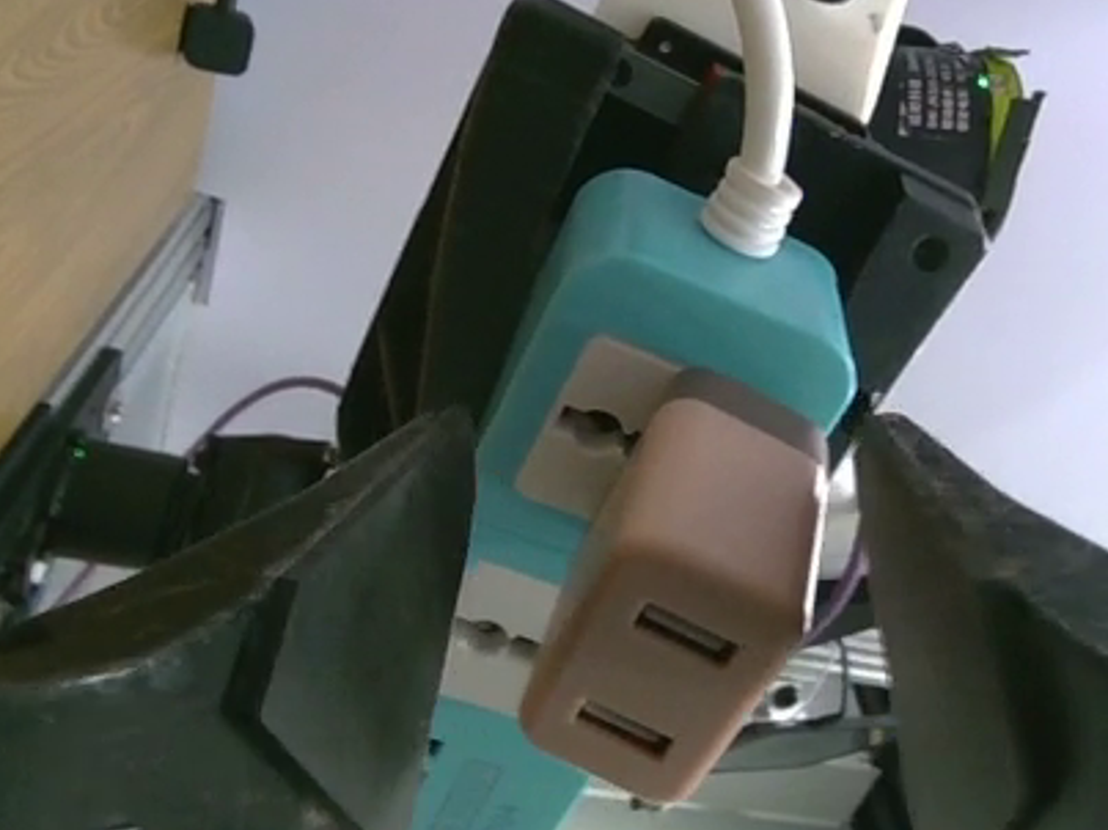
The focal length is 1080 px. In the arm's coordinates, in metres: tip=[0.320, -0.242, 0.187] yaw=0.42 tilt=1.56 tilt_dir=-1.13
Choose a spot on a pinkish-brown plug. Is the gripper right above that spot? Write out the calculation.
Pinkish-brown plug: pixel (677, 584)
Spot straight below the gripper: (664, 426)
Error right in the picture ≈ 0.003 m
Error up in the picture ≈ 0.025 m (measured in the arm's xy plane; from this camera angle, the point appears below the landing spot)
Picture right, in the arm's axes = (cos(yaw), sin(yaw)) = (cos(0.42), sin(0.42)) = (0.913, 0.408)
Picture up, in the arm's axes = (-sin(yaw), cos(yaw)) = (-0.408, 0.913)
Move = error right · picture right + error up · picture up = 0.003 · (0.913, 0.408) + 0.025 · (-0.408, 0.913) = (-0.007, 0.024) m
New position = tip + move = (0.320, -0.242) + (-0.007, 0.024) = (0.313, -0.218) m
Length of the move = √((-0.007)² + 0.024²) = 0.025 m
Lined up (within 0.02 m)? 0.025 ≥ 0.02, so no
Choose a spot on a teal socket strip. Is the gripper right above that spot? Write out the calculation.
Teal socket strip: pixel (644, 311)
Spot straight below the gripper: (664, 426)
Error right in the picture ≈ 0.000 m
Error up in the picture ≈ -0.021 m (measured in the arm's xy plane; from this camera angle, the point appears above the landing spot)
Picture right, in the arm's axes = (cos(yaw), sin(yaw)) = (cos(0.42), sin(0.42)) = (0.913, 0.408)
Picture up, in the arm's axes = (-sin(yaw), cos(yaw)) = (-0.408, 0.913)
Move = error right · picture right + error up · picture up = 0.000 · (0.913, 0.408) + (-0.021) · (-0.408, 0.913) = (0.009, -0.019) m
New position = tip + move = (0.320, -0.242) + (0.009, -0.019) = (0.329, -0.261) m
Length of the move = √(0.009² + (-0.019)²) = 0.021 m
Lined up (within 0.02 m)? 0.021 ≥ 0.02, so no
